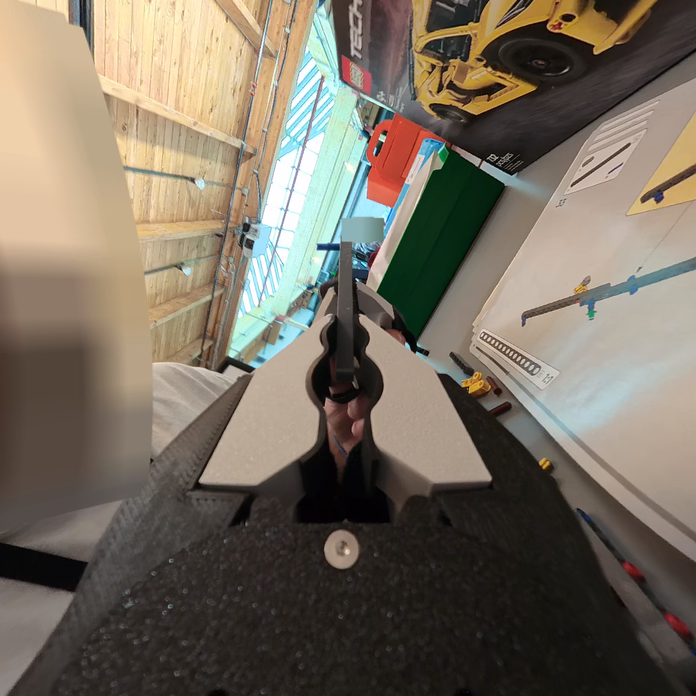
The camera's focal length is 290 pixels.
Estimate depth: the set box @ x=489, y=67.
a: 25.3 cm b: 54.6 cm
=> a
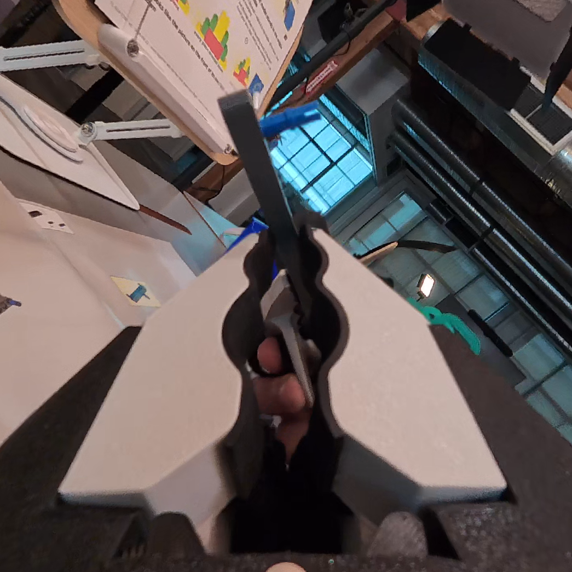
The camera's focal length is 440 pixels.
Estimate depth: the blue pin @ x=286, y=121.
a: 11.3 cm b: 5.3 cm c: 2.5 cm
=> a
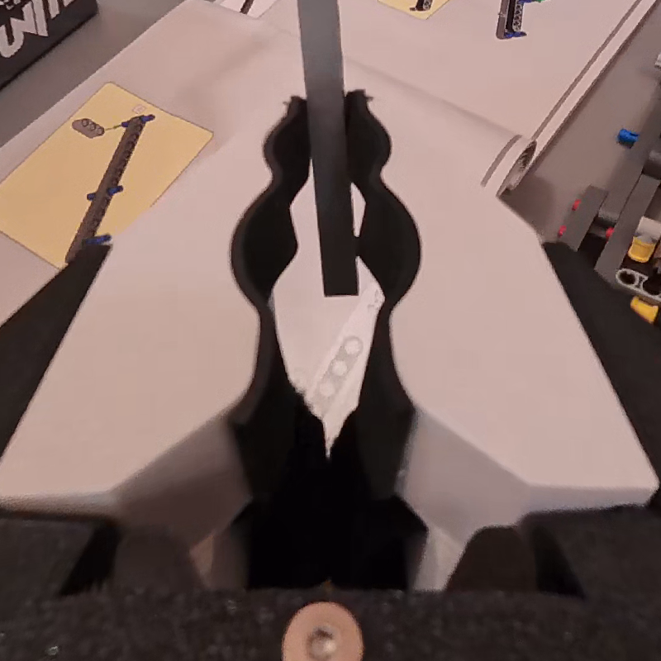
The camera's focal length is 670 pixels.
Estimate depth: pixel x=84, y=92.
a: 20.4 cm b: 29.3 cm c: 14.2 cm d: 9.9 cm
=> b
